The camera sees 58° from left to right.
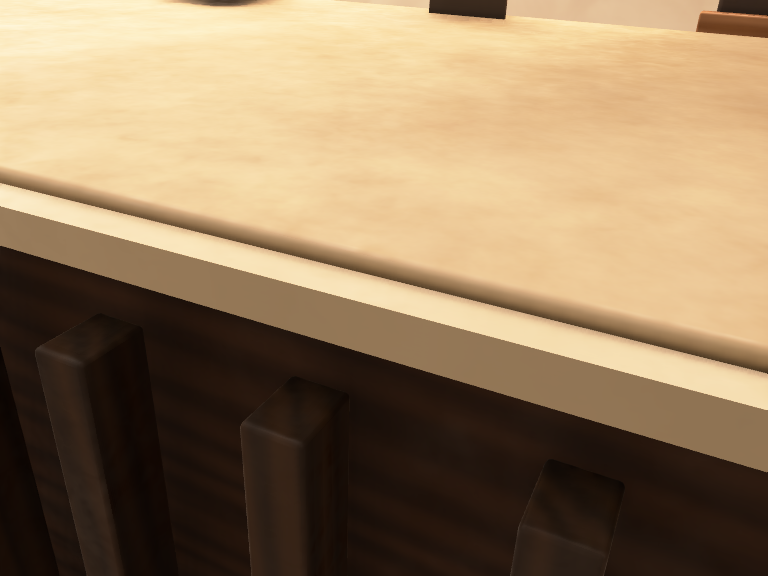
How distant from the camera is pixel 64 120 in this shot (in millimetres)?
607

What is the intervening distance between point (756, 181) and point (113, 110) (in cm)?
54.7

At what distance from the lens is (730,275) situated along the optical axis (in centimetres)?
37.6

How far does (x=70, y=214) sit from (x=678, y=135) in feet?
1.675

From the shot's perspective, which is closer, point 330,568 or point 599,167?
point 330,568

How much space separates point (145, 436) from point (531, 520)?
12.36 inches

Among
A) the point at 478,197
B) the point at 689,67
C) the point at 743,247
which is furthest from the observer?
the point at 689,67

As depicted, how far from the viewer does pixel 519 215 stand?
0.444 meters

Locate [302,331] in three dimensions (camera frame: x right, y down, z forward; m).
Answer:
(-0.045, 0.024, 0.382)

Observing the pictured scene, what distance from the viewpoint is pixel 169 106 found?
0.664m

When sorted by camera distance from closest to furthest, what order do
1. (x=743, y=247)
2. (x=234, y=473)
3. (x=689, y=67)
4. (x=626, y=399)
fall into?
(x=626, y=399) < (x=743, y=247) < (x=234, y=473) < (x=689, y=67)

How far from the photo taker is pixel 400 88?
771mm

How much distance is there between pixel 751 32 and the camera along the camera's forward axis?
142.2 cm

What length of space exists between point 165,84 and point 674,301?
1.954 ft

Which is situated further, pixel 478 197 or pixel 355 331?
pixel 478 197

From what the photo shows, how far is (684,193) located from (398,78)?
1.384 feet

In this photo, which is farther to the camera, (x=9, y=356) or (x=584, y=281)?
(x=9, y=356)

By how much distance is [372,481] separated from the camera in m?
0.523

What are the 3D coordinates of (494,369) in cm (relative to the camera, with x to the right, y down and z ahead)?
(5.3, 3.9, 33.7)

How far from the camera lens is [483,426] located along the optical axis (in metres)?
0.456

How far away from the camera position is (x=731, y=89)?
0.830 meters

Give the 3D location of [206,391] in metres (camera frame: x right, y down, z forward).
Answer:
(-0.144, 0.084, 0.565)

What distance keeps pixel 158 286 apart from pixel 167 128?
22.8 cm
